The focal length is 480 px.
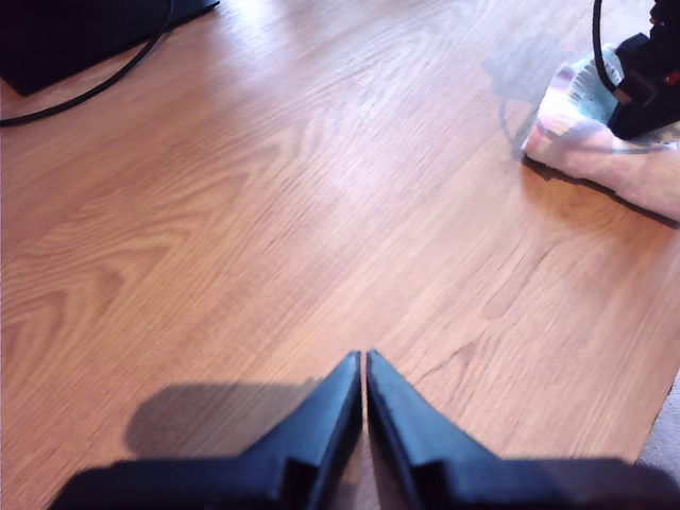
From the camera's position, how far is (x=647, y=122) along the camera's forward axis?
1.008 ft

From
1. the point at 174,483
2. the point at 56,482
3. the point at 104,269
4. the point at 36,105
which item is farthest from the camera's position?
the point at 36,105

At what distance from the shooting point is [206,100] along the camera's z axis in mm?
360

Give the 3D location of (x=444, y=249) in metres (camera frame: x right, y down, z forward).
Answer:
(0.062, -0.007, 0.304)

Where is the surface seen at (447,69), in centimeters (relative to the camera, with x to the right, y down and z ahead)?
(8.4, -16.0, 40.3)

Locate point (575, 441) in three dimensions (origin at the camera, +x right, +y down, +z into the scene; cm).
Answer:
(11.5, 9.1, 24.4)

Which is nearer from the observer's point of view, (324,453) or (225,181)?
(324,453)

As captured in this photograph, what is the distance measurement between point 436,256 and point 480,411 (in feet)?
0.316

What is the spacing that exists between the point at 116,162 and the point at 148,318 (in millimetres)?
122

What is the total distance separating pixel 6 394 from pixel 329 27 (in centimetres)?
36.2

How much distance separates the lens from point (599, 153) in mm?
315

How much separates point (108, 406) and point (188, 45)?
29.3 cm

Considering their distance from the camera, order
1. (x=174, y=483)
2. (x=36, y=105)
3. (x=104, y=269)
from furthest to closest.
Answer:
1. (x=36, y=105)
2. (x=104, y=269)
3. (x=174, y=483)

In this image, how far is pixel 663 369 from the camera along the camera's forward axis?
269 millimetres

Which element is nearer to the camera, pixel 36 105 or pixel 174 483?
pixel 174 483

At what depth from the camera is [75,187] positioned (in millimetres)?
306

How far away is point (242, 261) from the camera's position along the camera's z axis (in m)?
0.287

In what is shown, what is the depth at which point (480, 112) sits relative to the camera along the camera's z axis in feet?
1.240

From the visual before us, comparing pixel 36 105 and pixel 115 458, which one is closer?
pixel 115 458

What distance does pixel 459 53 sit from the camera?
0.416 meters

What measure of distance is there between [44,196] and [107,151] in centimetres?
5.0

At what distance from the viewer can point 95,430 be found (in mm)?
229

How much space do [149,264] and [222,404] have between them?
96mm
